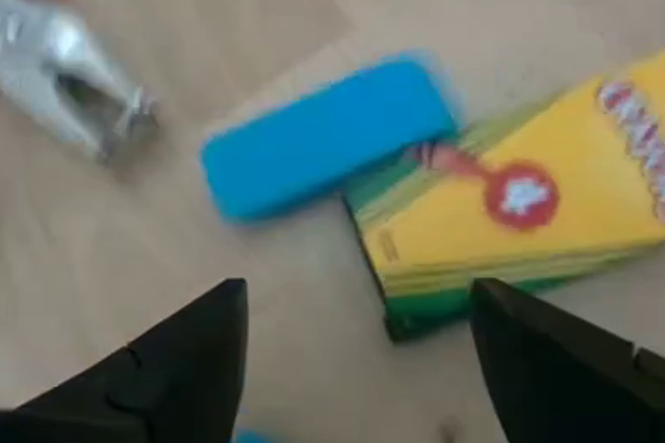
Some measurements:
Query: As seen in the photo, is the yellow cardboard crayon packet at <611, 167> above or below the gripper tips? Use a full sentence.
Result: The yellow cardboard crayon packet at <611, 167> appears above the gripper tips in the photo.
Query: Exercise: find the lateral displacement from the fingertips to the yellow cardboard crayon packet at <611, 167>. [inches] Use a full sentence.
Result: The lateral move that lines the hand up with the yellow cardboard crayon packet at <611, 167> is 2.2 inches right.
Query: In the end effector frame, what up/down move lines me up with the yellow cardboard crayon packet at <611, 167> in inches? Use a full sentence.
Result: In tool coordinates, the vertical delta from the gripper's pointing axis to the yellow cardboard crayon packet at <611, 167> is 0.8 inches up.
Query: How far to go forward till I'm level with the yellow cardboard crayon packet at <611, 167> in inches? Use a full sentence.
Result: In the pointing direction, the distance still to close between the jaws and the yellow cardboard crayon packet at <611, 167> is 0.8 inches.
